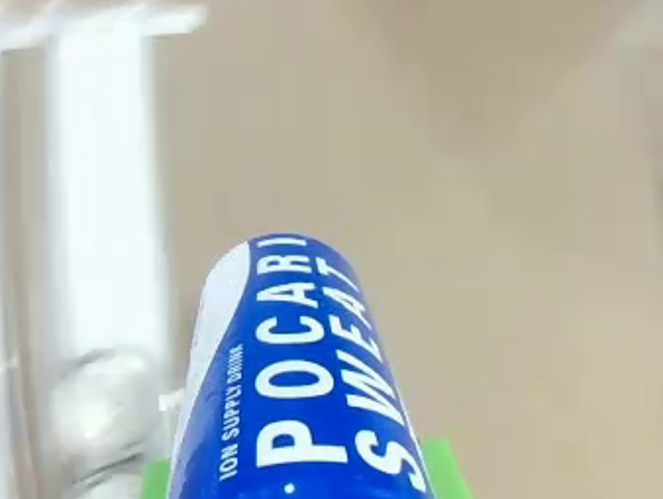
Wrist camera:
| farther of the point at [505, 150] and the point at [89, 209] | the point at [505, 150] |
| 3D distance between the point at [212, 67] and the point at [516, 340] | 31.6 cm |
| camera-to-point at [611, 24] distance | 64.0 cm |
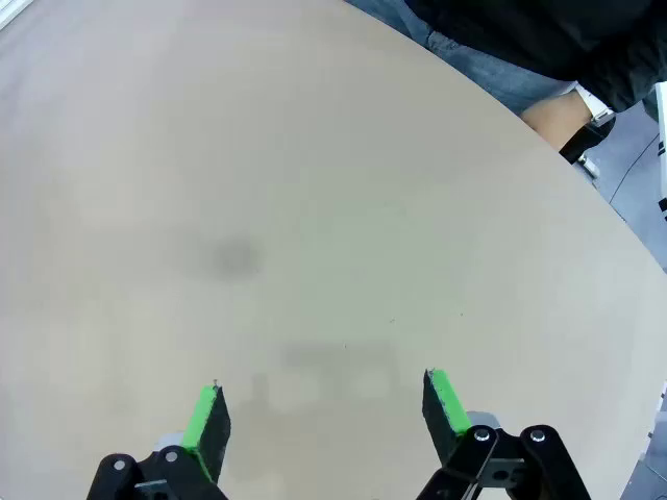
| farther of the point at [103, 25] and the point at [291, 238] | the point at [103, 25] |
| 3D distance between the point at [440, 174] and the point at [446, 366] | 13.6 cm |
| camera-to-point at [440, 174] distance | 26.5 cm |
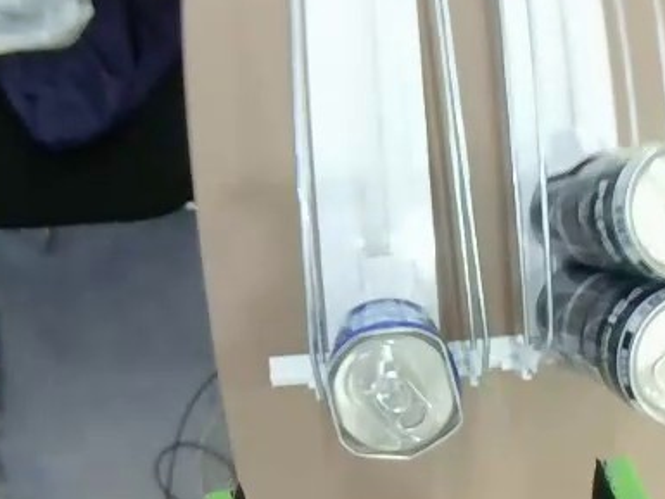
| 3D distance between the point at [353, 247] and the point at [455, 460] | 14.5 cm |
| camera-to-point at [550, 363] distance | 35.5 cm |
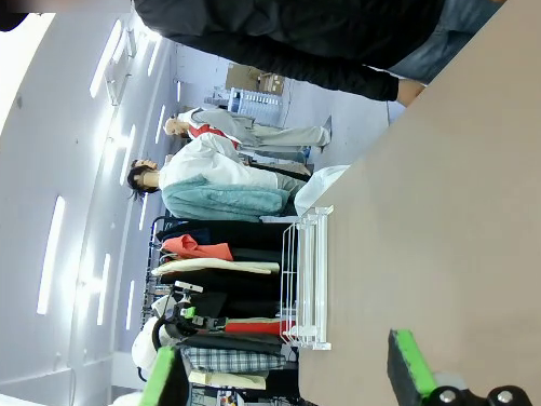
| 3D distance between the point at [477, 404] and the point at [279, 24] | 66.7 cm |
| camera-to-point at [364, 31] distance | 65.5 cm |
